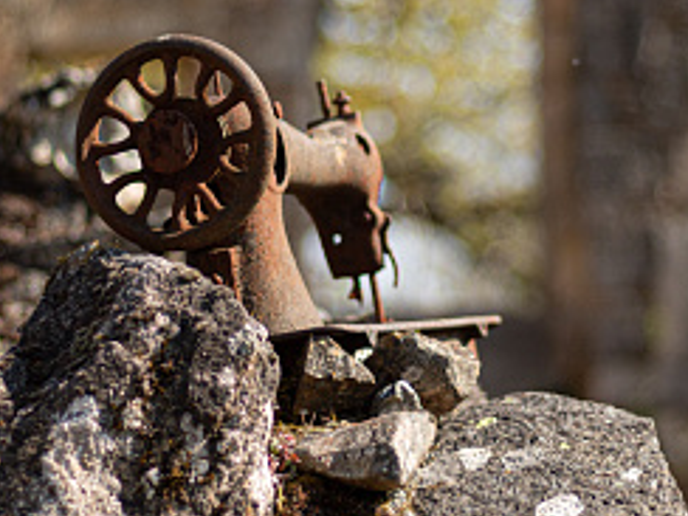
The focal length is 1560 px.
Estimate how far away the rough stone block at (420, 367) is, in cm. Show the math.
Edges: (376, 341), (480, 394)
Physical size ≈ 18.3 cm
Size in pixels = sqrt((480 - 376)^2 + (394 - 341)^2) = 117 px
Distance = focal length * physical size / size in pixels = 1560 * 18.3 / 117 = 244.0 cm
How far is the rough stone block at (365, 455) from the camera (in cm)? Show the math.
Edges: (297, 464), (436, 430)
Physical size ≈ 19.7 cm
Size in pixels = sqrt((436 - 297)^2 + (464 - 430)^2) = 143 px
Distance = focal length * physical size / size in pixels = 1560 * 19.7 / 143 = 214.9 cm
